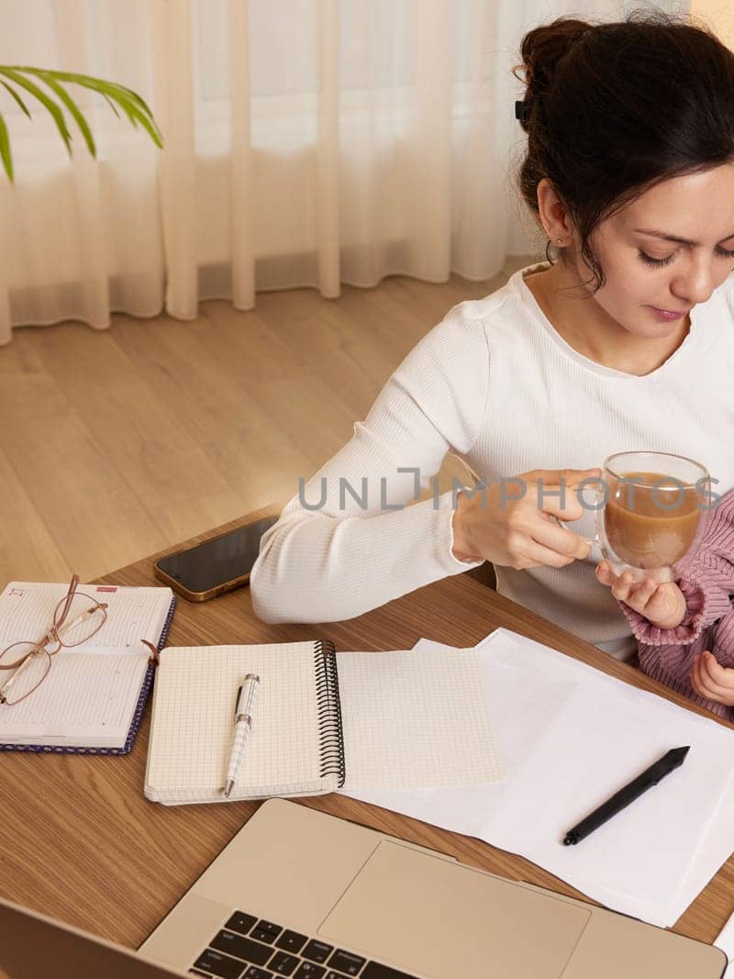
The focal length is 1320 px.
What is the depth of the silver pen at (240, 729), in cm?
114.0
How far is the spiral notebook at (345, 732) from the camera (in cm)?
117.3
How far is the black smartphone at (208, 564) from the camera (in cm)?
135.9
